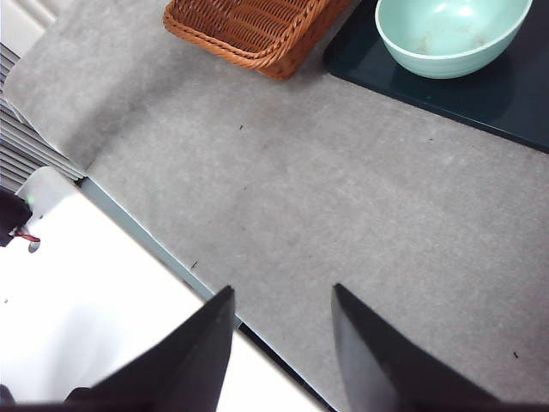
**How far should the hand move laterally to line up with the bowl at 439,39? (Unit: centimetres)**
Right: 15.1 cm

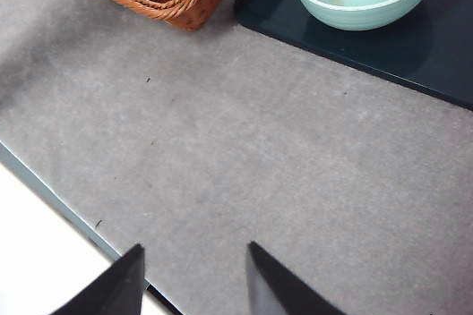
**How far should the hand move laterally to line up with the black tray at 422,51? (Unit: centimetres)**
Right: 18.6 cm

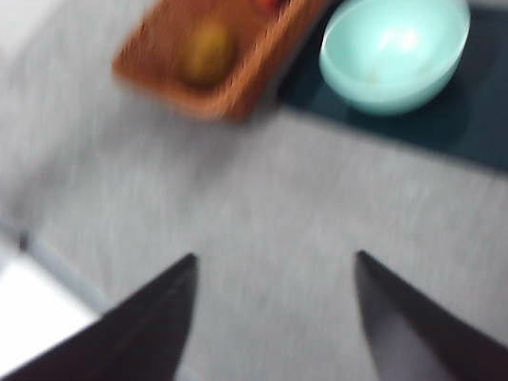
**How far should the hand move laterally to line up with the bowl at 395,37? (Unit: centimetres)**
Right: 11.8 cm

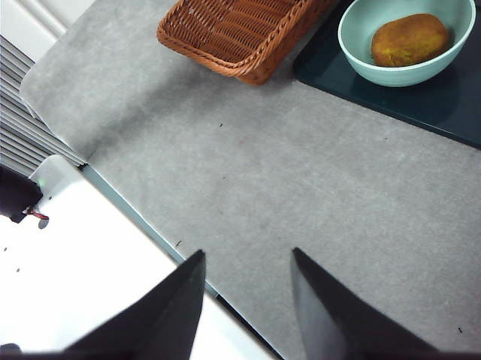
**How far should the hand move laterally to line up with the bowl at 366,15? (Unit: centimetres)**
Right: 12.8 cm

